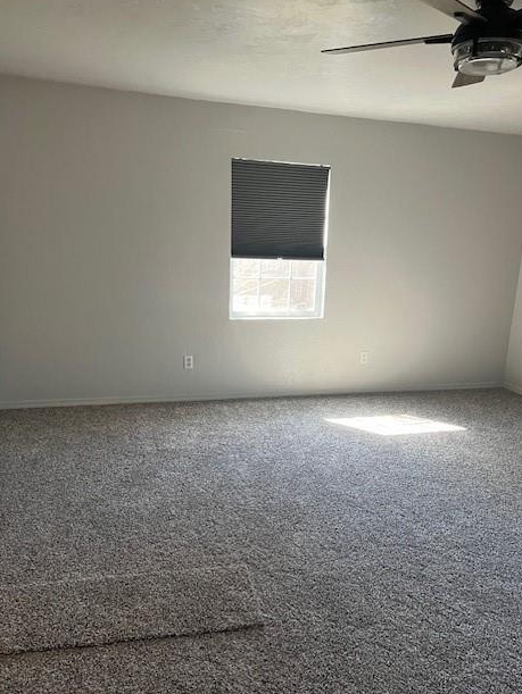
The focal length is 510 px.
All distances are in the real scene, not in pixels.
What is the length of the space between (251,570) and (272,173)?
3.21 meters

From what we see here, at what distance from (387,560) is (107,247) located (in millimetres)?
3032

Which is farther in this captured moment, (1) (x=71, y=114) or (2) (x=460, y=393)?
(2) (x=460, y=393)

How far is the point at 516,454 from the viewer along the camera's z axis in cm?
354

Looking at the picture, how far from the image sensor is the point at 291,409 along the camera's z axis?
4312 mm

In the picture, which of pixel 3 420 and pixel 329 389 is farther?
pixel 329 389

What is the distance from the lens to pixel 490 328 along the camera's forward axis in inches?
201

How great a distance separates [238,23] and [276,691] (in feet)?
9.06

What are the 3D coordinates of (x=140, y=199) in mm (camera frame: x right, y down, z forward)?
(-946, -1160, 3995)

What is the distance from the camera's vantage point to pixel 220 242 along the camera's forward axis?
4233mm

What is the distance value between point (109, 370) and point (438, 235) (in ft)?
10.5

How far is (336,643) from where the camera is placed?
5.87 ft

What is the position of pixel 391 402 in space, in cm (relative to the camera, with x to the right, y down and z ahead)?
(119, 51, 460)

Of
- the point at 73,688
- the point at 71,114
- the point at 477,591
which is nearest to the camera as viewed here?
the point at 73,688

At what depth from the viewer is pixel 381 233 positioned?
459cm

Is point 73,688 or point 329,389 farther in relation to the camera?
point 329,389

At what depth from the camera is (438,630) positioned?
187cm

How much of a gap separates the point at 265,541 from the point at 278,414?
72.2 inches

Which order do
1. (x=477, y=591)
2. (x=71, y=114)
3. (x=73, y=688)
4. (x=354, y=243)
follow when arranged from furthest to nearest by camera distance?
(x=354, y=243), (x=71, y=114), (x=477, y=591), (x=73, y=688)

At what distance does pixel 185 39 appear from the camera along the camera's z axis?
266 centimetres

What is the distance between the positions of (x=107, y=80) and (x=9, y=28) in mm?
922

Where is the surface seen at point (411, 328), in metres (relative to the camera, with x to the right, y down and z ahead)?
(1.45, -0.17, 4.87)

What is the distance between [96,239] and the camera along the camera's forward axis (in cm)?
396
